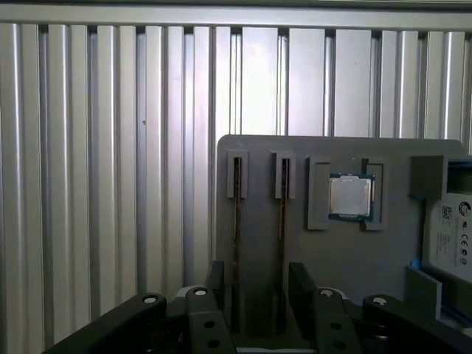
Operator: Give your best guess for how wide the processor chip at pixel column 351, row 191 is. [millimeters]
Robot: I'd estimate 33 millimeters.
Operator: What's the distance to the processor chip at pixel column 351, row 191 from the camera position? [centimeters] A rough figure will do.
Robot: That's 23 centimeters.
